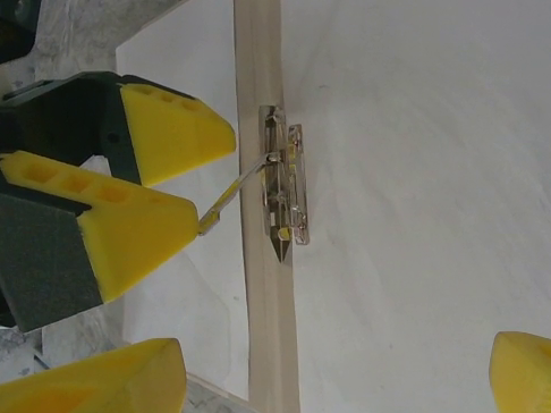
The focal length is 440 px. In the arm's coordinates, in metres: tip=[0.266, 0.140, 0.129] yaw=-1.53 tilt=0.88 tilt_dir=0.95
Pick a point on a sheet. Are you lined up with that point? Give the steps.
Sheet: pixel (488, 74)
Going straight down, the gripper lands at: (534, 284)
Offset right in the picture: about -0.013 m
Offset up in the picture: about 0.088 m
Picture right, in the arm's axes = (cos(yaw), sin(yaw)) = (cos(-1.53), sin(-1.53)) = (0.041, -0.999)
Picture up, in the arm's axes = (-sin(yaw), cos(yaw)) = (0.999, 0.041)
Move = offset right * picture right + offset up * picture up = -0.013 * (0.041, -0.999) + 0.088 * (0.999, 0.041) = (0.087, 0.017) m
New position = tip + move = (0.266, 0.140) + (0.087, 0.017) = (0.353, 0.157) m
Length of the move = sqrt(0.087^2 + 0.017^2) = 0.089 m
Lined up (within 0.02 m)? 0.089 >= 0.02, so no
